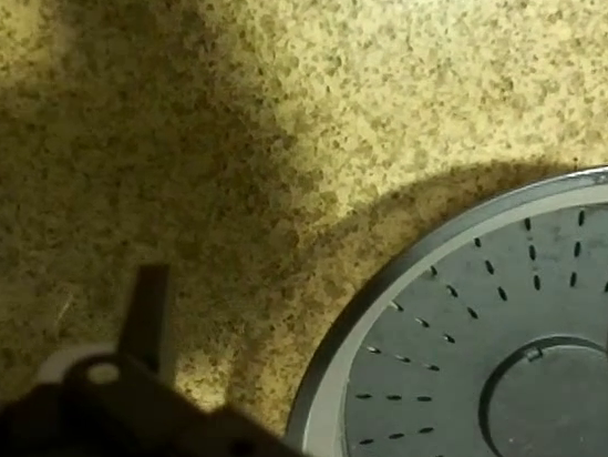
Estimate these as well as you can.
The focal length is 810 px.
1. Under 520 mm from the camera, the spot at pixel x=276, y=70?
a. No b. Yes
b
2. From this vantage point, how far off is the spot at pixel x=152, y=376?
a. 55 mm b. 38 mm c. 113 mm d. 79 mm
c
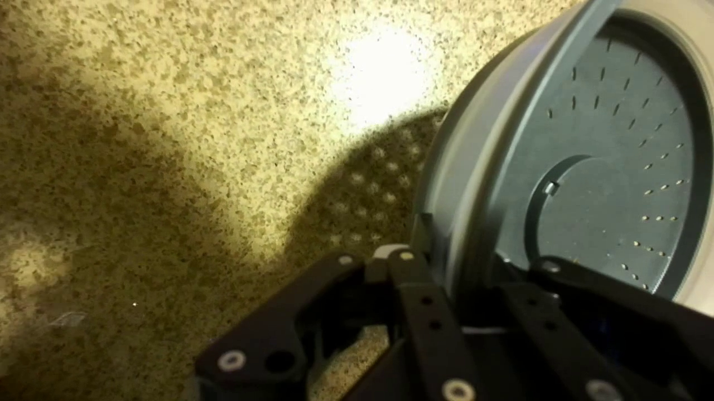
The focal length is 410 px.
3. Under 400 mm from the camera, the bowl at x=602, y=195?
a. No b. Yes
b
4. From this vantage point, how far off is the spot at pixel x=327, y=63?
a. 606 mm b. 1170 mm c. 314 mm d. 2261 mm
c
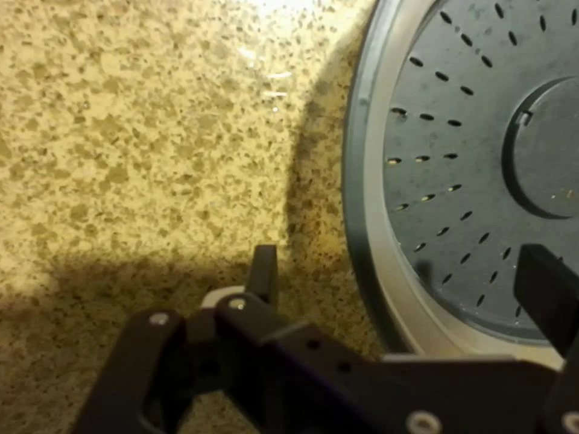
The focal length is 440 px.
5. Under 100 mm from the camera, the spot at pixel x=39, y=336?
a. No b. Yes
a
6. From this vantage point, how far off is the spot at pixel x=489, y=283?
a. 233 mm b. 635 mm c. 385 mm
a
